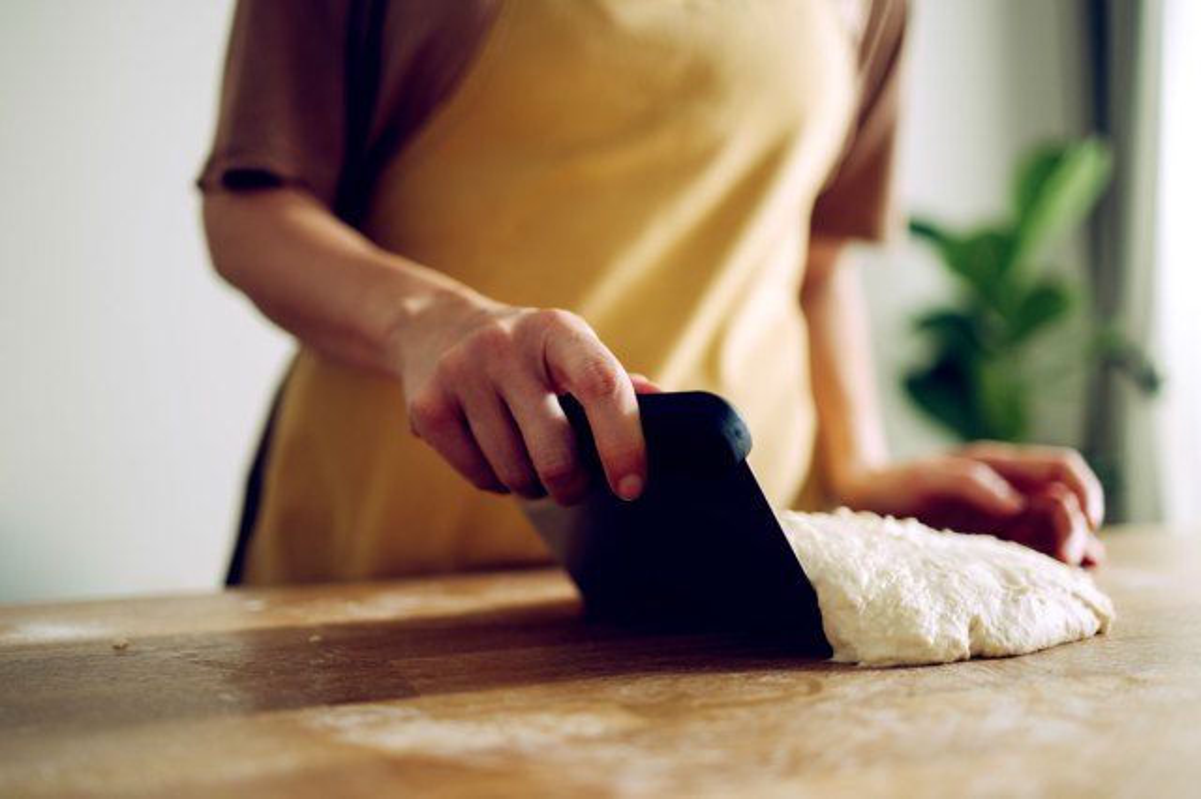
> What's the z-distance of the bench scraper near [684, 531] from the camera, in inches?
31.9 inches or so.
